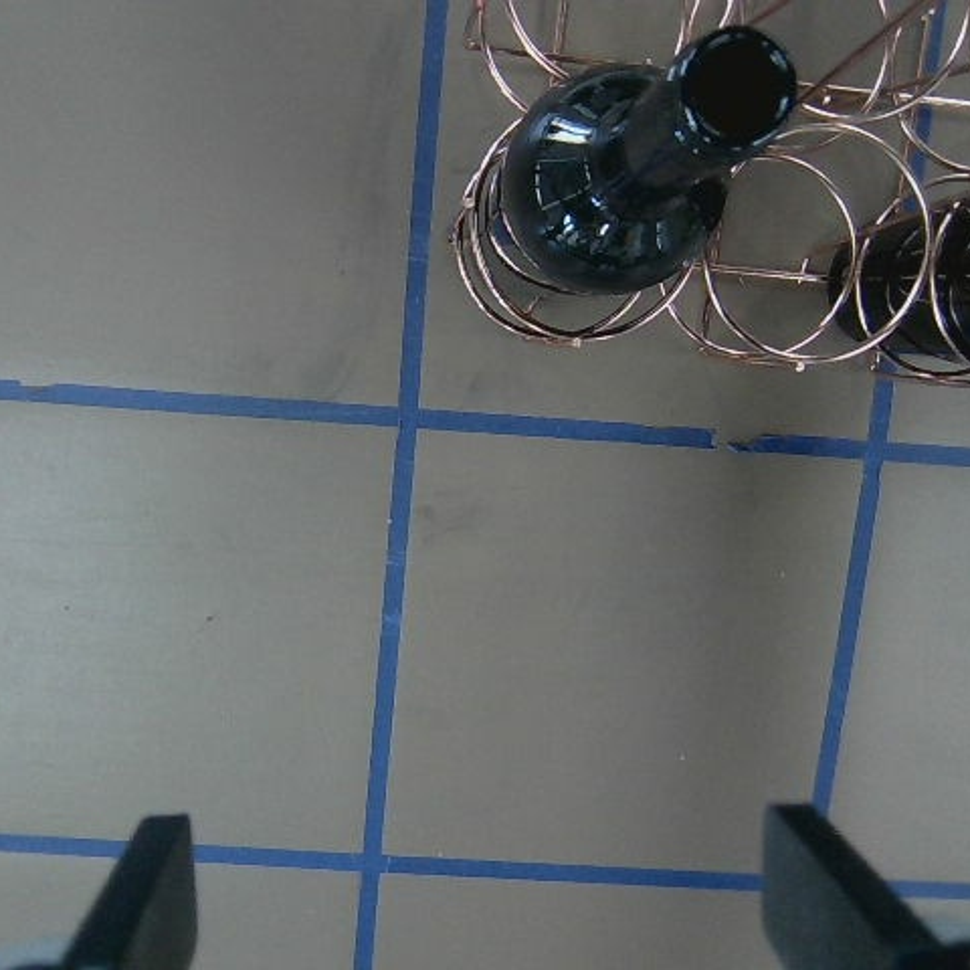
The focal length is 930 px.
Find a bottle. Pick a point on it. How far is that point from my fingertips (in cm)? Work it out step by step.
Where the fingertips would meet: pixel (473, 830), depth: about 16.0 cm
Bottle: pixel (621, 160), depth: about 25.3 cm
Ahead = object depth - fingertip depth = 25.3 - 16.0 = 9.3 cm
Right of the fingertips: about 4.6 cm
Down from the fingertips: about -14.6 cm
Straight-line distance = sqrt(ahead^2 + right^2 + down^2) = sqrt(9.3^2 + 4.6^2 + (-14.6)^2) = 17.9 cm
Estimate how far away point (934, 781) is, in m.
0.499
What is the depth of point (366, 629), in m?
0.479
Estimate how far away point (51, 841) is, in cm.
49.3
